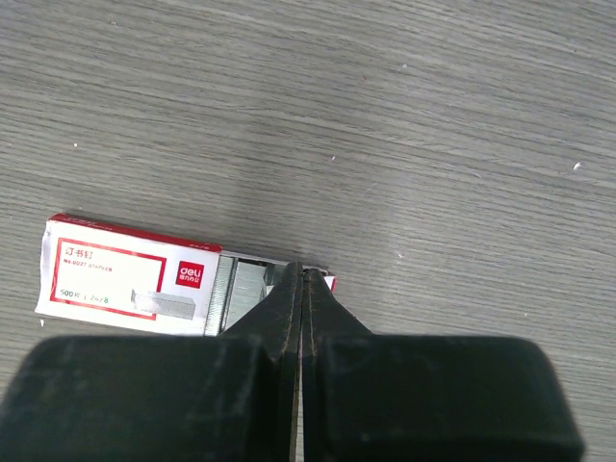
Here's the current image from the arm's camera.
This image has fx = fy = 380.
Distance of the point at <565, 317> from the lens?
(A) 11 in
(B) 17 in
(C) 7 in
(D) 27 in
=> (C)
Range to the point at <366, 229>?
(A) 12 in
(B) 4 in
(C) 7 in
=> (C)
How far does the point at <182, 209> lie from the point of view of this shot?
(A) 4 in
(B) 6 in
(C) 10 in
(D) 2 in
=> (B)
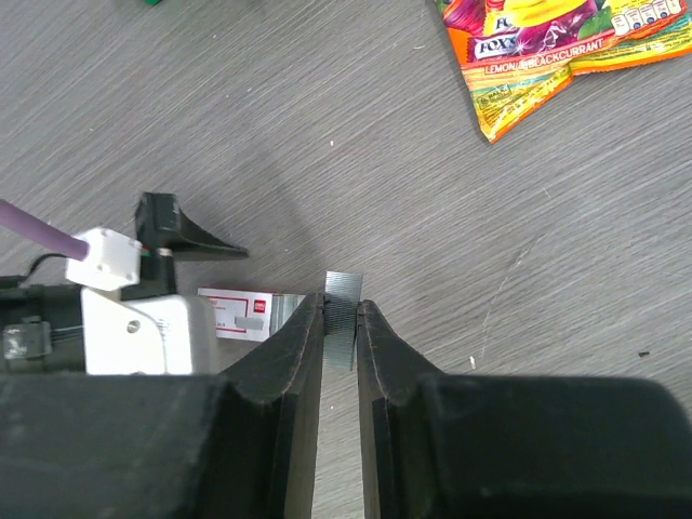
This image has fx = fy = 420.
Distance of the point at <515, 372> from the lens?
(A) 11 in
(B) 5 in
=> (A)
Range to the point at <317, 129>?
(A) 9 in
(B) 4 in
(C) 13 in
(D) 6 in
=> (C)
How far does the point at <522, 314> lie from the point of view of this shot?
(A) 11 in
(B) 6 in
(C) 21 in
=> (A)
